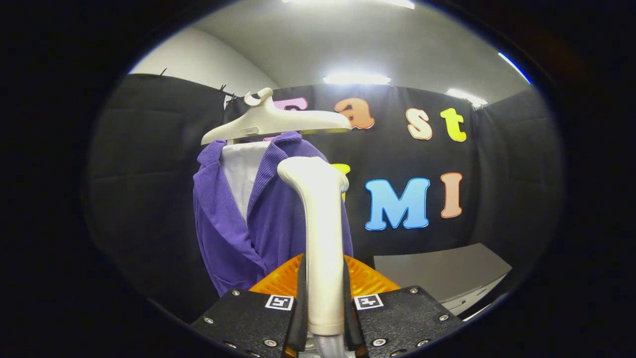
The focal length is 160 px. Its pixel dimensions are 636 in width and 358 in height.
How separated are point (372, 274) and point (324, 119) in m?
0.303

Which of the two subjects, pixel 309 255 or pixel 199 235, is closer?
pixel 309 255

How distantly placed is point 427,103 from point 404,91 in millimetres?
163

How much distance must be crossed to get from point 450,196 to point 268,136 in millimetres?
939

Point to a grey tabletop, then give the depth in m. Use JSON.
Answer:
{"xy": [442, 271], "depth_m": 0.338}

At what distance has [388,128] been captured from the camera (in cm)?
77.4

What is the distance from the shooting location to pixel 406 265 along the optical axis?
0.424 m

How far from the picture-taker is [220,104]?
38.49 inches

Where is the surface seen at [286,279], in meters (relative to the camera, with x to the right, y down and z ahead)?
(-0.025, 0.073, 0.092)

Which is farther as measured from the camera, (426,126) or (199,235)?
(426,126)

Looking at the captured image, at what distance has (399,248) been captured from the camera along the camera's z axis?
759mm

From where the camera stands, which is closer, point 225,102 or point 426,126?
point 426,126

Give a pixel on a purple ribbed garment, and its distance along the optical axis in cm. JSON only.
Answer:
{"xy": [223, 223], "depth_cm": 26.3}

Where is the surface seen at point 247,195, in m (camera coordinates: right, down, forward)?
(-0.148, 0.022, 0.296)

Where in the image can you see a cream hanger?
(271, 122)

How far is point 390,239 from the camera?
76.7 cm

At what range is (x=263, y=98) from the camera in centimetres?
31.5

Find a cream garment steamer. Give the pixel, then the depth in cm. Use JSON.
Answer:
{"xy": [320, 219], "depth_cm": 12.9}

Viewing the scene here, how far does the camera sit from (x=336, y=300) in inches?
3.44

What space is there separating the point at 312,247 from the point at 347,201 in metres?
0.695

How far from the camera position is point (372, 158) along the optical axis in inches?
31.04
